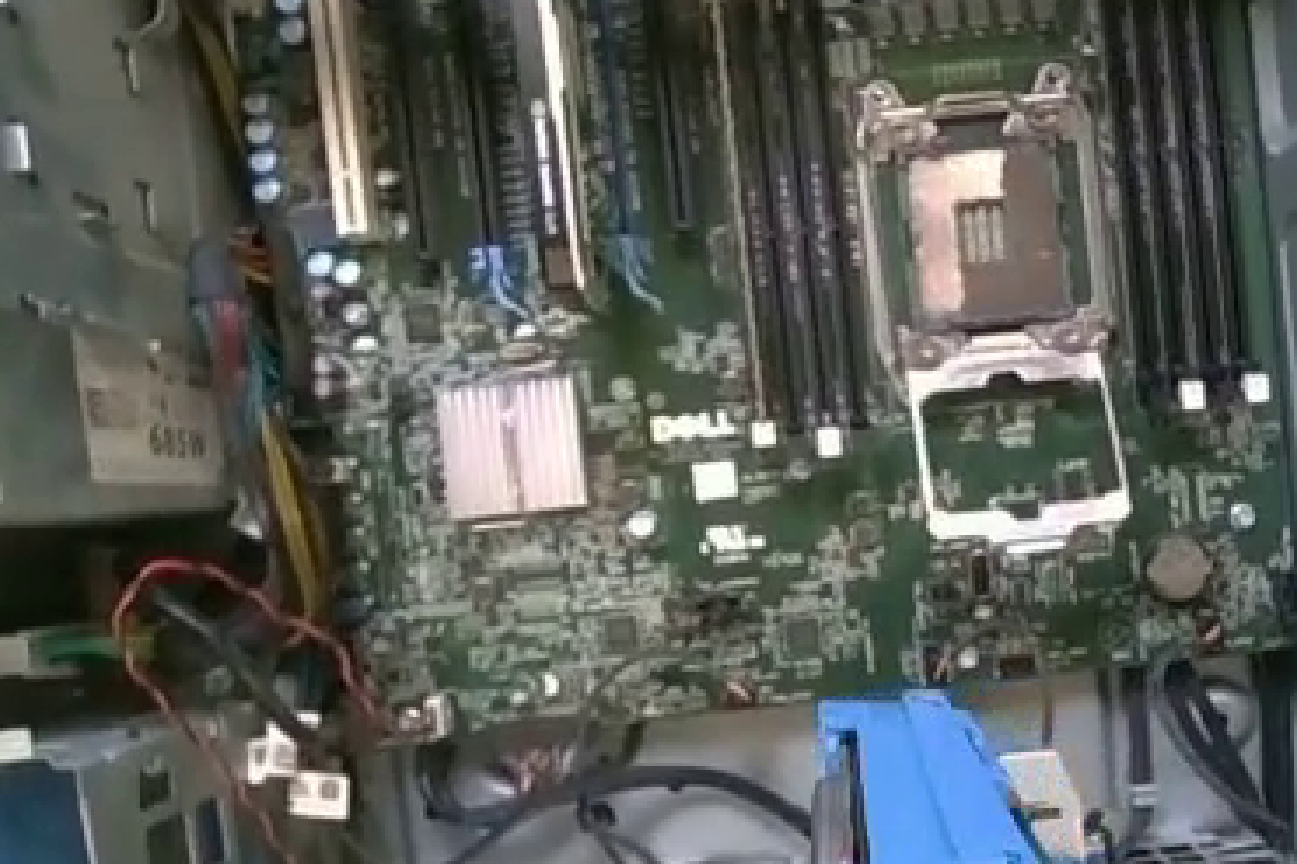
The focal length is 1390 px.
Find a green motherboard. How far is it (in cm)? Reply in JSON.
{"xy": [753, 162], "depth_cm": 44.8}
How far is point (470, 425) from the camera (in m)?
0.449
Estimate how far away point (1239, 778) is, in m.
0.479
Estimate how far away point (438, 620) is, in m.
0.461
